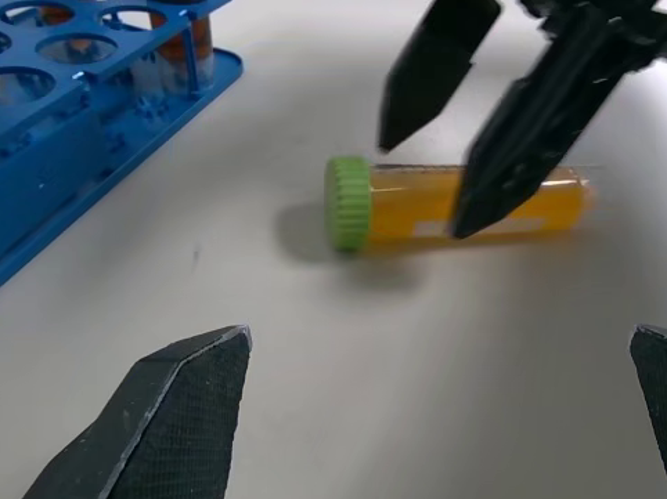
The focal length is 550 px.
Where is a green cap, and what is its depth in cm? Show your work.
Pixel: (349, 198)
Edge pixels: (348, 156), (348, 250)
Span in the image = 250 − 156 = 94 px
True span ≈ 3.4 cm
Distance = focal length × true span ÷ span in the image = 550 × 3.4 ÷ 94 = 19.9 cm
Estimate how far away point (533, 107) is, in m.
0.15
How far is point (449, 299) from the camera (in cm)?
19.8
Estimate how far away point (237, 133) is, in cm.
26.0
